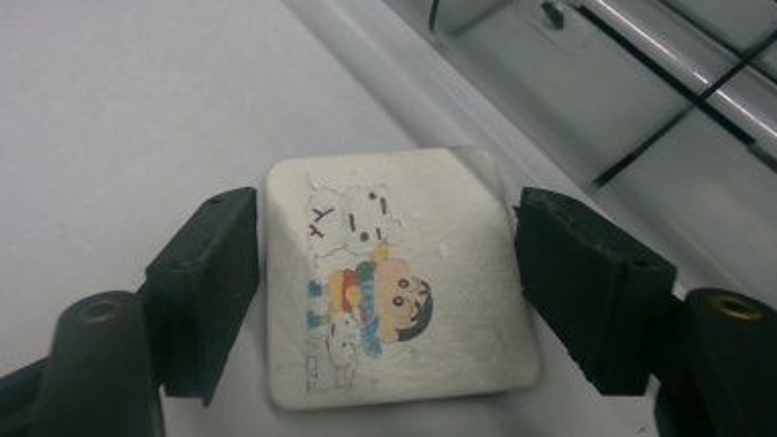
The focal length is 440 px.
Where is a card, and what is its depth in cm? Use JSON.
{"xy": [399, 316], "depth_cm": 8.4}
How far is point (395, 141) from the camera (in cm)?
12.1
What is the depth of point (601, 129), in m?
0.121
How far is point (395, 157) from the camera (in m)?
0.097
